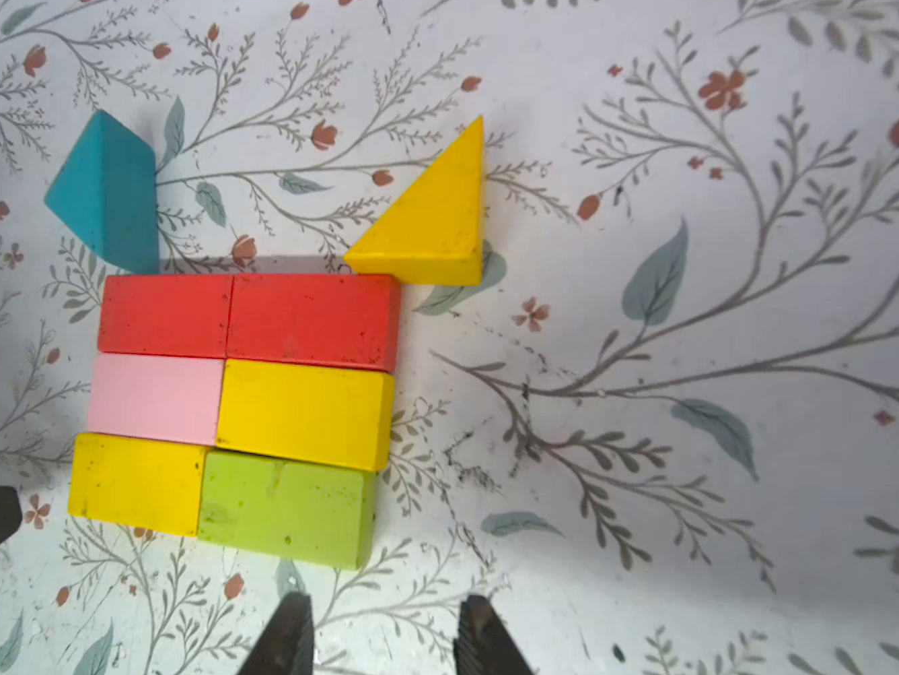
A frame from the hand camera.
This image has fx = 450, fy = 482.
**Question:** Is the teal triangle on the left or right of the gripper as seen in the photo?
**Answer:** Left!

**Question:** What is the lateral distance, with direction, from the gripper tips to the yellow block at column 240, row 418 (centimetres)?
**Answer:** Estimate: 5.2 cm left.

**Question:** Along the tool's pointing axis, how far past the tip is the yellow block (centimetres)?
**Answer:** Around 7.3 cm to go.

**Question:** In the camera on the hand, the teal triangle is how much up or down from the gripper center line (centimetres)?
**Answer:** Shift 6.5 cm up to line up.

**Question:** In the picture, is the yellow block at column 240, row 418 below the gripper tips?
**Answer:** No.

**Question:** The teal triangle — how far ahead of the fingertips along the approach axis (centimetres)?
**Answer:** Close to 11.9 cm.

